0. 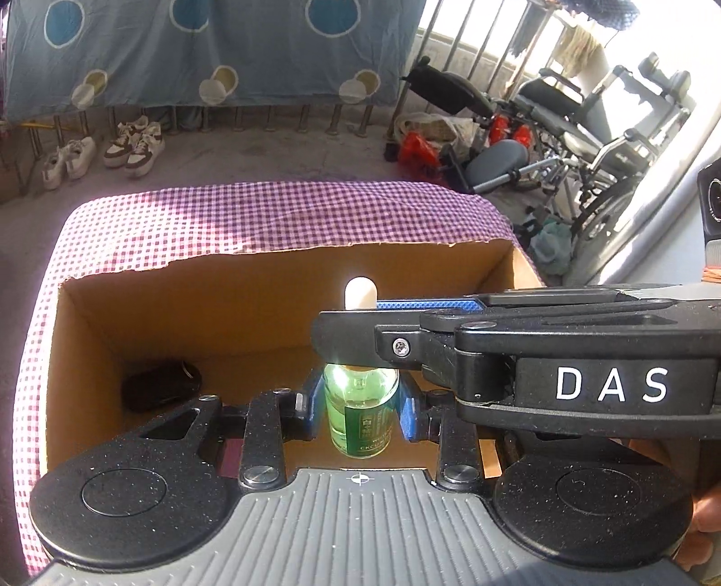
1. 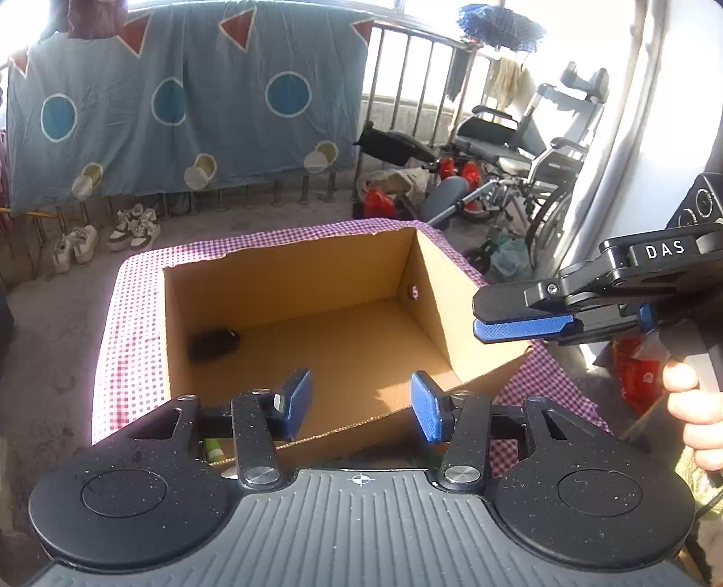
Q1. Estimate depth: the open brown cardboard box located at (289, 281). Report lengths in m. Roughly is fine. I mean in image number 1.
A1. 0.37

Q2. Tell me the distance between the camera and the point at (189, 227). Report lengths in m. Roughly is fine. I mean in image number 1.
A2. 1.34

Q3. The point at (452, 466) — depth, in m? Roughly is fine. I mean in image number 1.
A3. 0.06

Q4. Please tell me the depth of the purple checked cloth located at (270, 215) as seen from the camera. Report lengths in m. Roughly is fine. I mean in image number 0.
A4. 0.34

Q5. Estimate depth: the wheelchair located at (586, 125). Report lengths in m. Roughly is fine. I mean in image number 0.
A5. 1.09

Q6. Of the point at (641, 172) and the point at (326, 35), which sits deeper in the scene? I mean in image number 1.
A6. point at (326, 35)

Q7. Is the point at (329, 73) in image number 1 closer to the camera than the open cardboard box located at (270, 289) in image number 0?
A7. no

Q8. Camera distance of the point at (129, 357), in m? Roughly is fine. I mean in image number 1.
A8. 0.31

